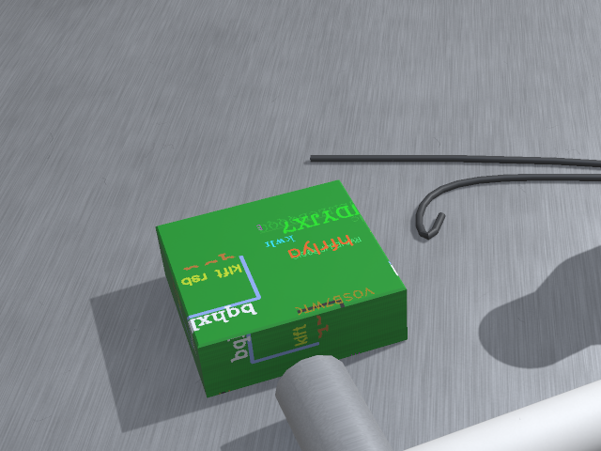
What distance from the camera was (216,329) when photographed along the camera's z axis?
36.7 cm

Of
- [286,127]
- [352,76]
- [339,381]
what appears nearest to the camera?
[339,381]

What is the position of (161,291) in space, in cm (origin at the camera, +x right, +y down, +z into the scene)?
(-5.7, 2.7, 42.6)

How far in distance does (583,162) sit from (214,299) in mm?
193

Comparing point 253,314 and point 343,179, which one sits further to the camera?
point 343,179

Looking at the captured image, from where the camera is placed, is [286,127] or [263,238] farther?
[286,127]

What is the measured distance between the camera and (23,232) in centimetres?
46.4

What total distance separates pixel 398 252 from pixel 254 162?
0.314 ft

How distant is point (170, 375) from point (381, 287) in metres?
0.087

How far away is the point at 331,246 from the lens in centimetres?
39.8

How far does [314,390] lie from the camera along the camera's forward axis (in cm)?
34.4

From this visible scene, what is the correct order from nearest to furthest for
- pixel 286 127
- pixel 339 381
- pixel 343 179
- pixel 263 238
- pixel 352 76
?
pixel 339 381 → pixel 263 238 → pixel 343 179 → pixel 286 127 → pixel 352 76

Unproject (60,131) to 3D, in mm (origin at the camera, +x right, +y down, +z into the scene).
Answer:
(-123, -48, 527)

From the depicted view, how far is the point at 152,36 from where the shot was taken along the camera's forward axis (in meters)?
0.599

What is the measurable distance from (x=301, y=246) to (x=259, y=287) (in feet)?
0.090

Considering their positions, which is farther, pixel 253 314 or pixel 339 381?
pixel 253 314

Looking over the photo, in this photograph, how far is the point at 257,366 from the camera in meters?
0.377

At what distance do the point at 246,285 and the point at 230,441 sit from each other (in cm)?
5.8

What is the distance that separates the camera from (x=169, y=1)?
633 mm

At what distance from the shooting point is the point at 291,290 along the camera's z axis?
0.380m

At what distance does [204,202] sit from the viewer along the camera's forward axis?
18.57 inches

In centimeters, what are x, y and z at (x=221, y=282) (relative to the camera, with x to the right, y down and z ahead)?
(-3.0, 2.1, 38.7)

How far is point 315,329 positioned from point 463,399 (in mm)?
59
